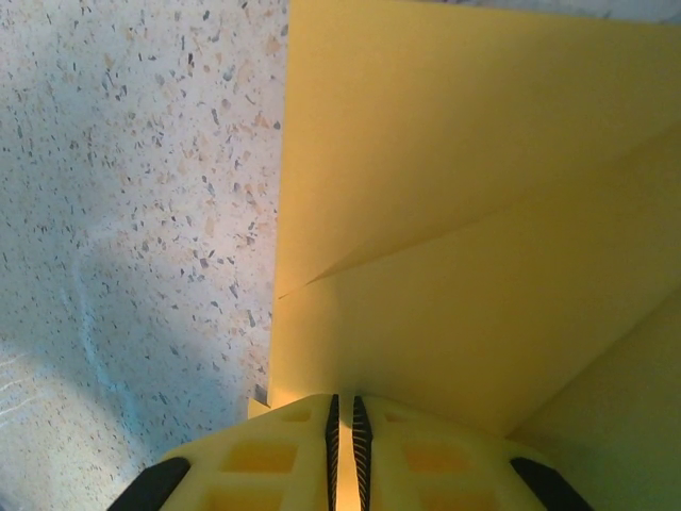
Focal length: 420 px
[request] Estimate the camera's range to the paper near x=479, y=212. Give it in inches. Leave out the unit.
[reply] 2.6
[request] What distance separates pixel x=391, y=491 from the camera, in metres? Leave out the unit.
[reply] 0.054
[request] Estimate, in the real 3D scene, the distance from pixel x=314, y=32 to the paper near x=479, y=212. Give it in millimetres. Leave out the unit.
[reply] 43
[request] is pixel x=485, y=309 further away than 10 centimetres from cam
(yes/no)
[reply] no
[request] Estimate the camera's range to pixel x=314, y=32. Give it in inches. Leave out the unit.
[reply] 2.9
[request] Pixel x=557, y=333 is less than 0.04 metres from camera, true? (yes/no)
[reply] no
